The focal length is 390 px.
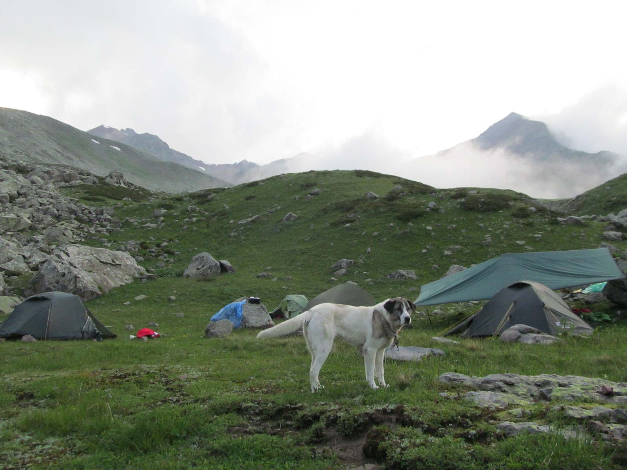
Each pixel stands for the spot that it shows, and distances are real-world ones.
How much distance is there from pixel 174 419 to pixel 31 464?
2.00 meters

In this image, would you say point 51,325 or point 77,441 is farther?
point 51,325

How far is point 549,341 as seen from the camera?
520 inches

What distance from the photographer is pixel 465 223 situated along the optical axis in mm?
38125

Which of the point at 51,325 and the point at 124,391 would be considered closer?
the point at 124,391

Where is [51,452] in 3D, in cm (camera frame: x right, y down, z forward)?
(-409, 339, 602)

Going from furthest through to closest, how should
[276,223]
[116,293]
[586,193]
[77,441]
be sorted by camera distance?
[586,193] > [276,223] > [116,293] > [77,441]

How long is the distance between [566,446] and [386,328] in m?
4.48

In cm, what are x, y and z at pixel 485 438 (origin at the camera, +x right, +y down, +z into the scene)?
(228, 270, 511)

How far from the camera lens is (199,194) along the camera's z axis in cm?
6094

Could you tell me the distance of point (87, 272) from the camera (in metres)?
28.9

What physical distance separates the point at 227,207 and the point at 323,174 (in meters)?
17.1

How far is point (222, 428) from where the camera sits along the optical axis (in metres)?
6.49

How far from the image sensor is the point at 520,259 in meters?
20.4

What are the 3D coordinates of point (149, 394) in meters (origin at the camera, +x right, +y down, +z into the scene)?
(-3.63, 3.53, 8.50)

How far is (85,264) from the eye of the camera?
29.5m

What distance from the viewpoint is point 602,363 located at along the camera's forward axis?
9914 millimetres

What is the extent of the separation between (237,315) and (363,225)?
2182 cm

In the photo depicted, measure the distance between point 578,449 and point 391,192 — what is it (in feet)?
148

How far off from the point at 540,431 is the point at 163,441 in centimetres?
547

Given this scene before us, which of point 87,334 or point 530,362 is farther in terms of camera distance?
point 87,334

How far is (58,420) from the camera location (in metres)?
6.95

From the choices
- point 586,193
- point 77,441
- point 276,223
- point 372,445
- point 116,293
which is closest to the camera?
point 372,445
